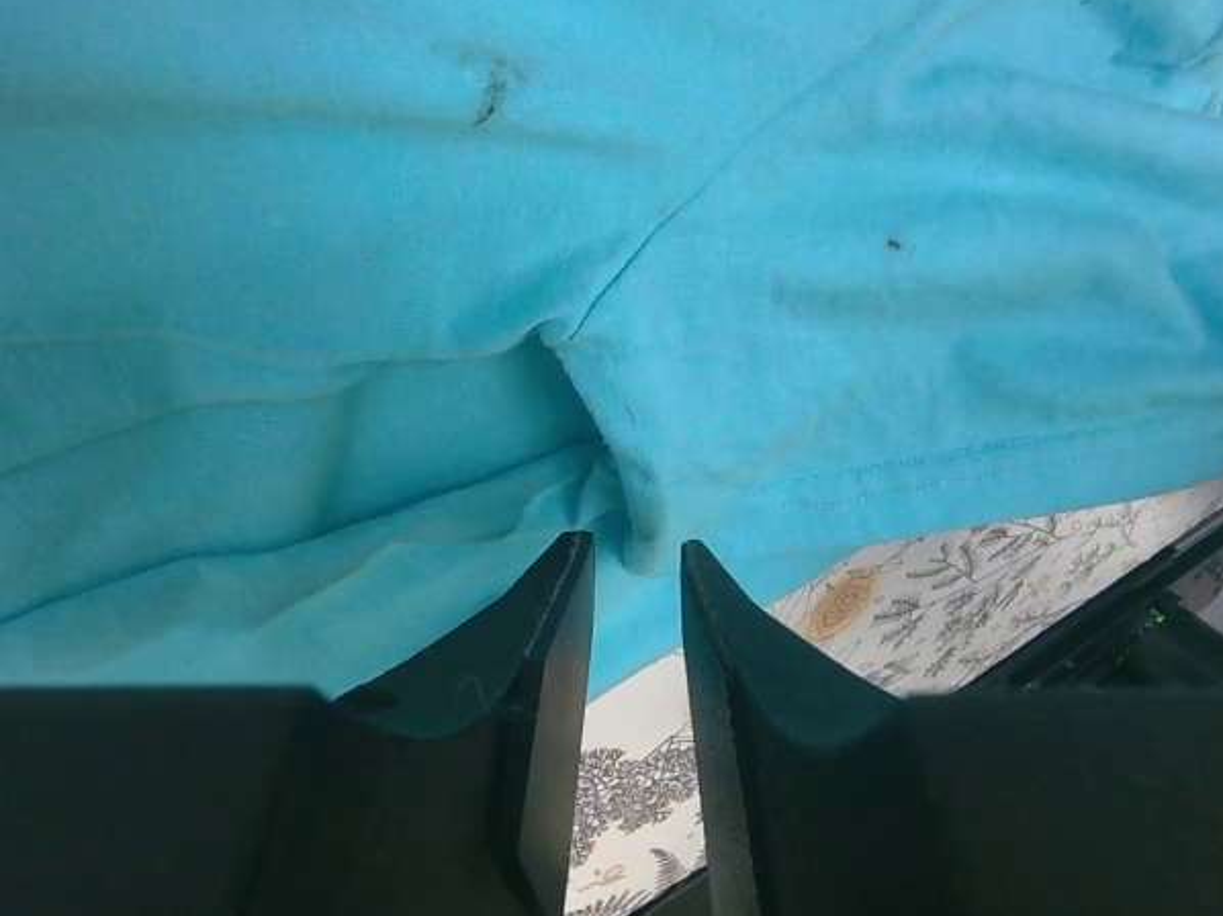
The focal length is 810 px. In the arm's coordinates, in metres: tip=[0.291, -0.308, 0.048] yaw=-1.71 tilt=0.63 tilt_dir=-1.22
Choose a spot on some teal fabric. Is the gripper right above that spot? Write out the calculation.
Teal fabric: pixel (416, 264)
Going straight down, the gripper lands at: (571, 489)
Offset right in the image ≈ -0.026 m
Offset up in the image ≈ 0.055 m
Image right, in the arm's axes = (cos(yaw), sin(yaw)) = (cos(-1.71), sin(-1.71)) = (-0.139, -0.990)
Image up, in the arm's axes = (-sin(yaw), cos(yaw)) = (0.990, -0.139)
Move = offset right * image right + offset up * image up = -0.026 * (-0.139, -0.990) + 0.055 * (0.990, -0.139) = (0.058, 0.018) m
Target = tip + move = (0.291, -0.308) + (0.058, 0.018) = (0.349, -0.290) m
Distance to move = sqrt(0.058^2 + 0.018^2) = 0.061 m
Lined up (within 0.02 m)? 0.061 >= 0.02, so no
